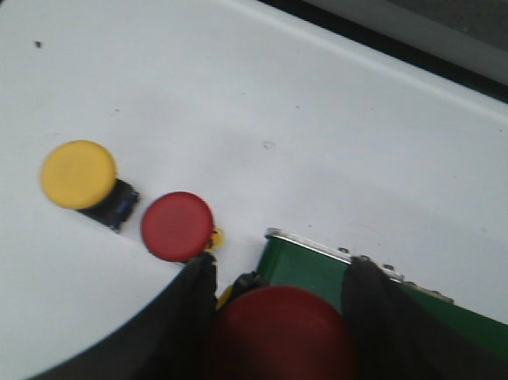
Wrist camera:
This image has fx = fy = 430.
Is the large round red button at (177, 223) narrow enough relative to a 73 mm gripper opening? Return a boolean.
true
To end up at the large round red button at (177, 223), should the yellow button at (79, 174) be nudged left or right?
right
